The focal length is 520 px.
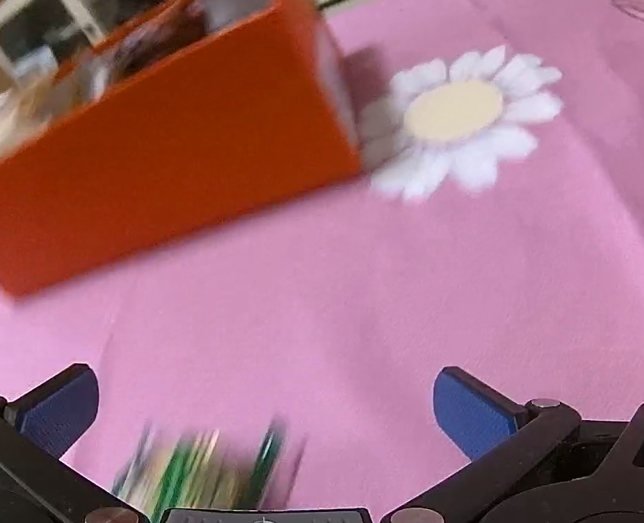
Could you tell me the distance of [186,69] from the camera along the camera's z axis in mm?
222

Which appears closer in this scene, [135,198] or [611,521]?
[611,521]

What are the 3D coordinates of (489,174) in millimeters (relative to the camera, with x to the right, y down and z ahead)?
(80, -40, 235)

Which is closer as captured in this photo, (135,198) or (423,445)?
(423,445)

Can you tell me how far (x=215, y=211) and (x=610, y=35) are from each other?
27.0 cm

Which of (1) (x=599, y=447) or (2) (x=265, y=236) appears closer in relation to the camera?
(1) (x=599, y=447)

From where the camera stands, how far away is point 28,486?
61 mm

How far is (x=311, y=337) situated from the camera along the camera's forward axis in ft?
0.704

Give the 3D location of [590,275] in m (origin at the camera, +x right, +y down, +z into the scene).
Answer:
(0.101, 0.006, 0.177)

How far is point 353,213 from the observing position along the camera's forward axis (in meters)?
0.256

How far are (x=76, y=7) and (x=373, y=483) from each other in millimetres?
1823

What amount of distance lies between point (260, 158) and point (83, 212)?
0.113 metres

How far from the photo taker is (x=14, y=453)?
0.068 meters

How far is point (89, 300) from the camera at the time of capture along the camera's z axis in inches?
11.96

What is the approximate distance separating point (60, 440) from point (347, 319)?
131 millimetres

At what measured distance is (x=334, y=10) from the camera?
1.418 metres

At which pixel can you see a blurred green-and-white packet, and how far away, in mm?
(208,473), 164 mm

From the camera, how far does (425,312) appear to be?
0.651 feet
